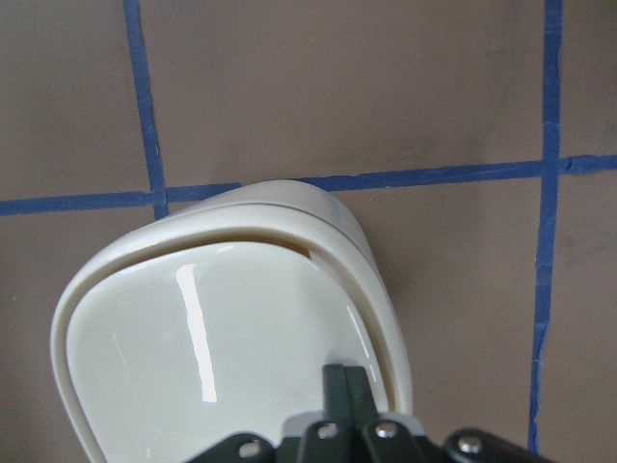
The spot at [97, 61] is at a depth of 26.8 cm.
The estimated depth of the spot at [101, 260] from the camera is 15.2 cm.
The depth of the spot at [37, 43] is 26.6 cm.
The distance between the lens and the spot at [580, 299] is 28.7 cm.
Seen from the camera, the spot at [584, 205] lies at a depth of 27.3 cm.
